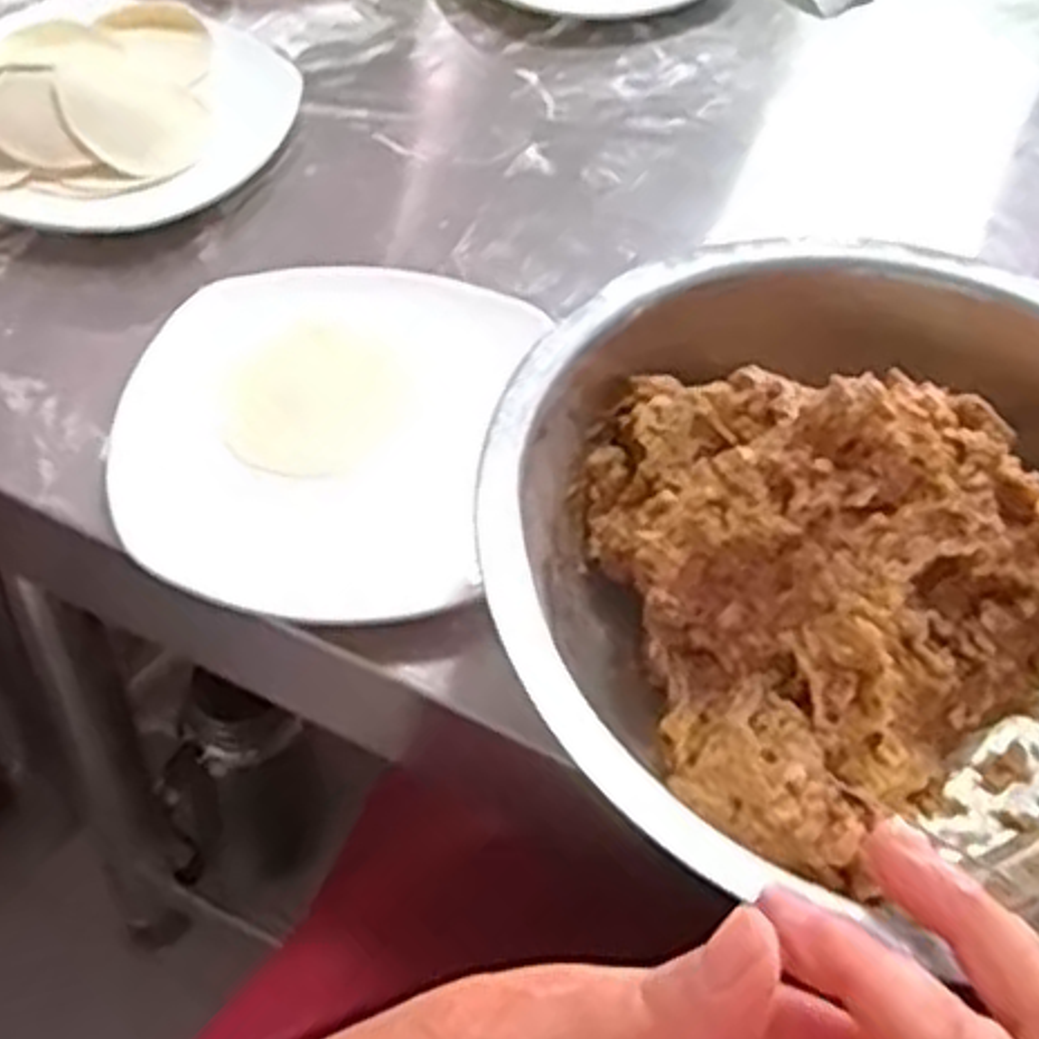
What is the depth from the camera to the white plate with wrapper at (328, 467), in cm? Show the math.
Edge pixels: (120, 543), (550, 321)
Physical size parallel to the image plane ~ 19.7 cm
Size in the image = sqrt((550 - 120)**2 + (543 - 321)**2) = 484 px
Focal length ~ 1280 px
Depth = focal length * physical size / size in the image = 1280 * 19.7 / 484 = 52.1 cm
